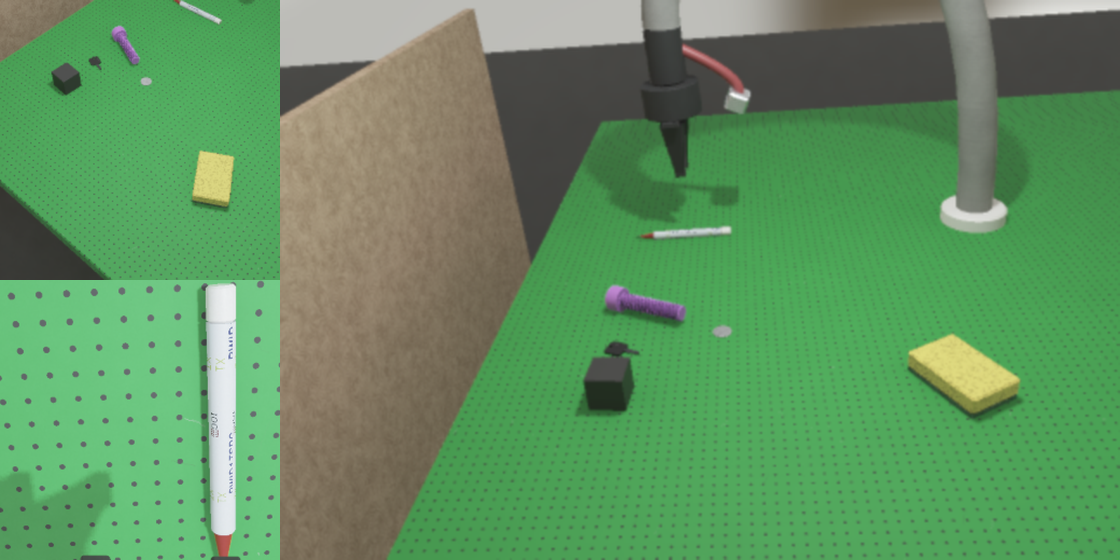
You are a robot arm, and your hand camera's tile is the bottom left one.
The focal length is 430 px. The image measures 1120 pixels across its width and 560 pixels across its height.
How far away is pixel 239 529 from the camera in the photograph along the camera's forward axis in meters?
0.215

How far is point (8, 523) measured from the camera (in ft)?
0.702

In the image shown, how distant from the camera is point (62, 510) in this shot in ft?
0.692

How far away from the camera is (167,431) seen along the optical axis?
0.641 feet

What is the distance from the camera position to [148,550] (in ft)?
0.722

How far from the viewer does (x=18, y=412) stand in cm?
19.2
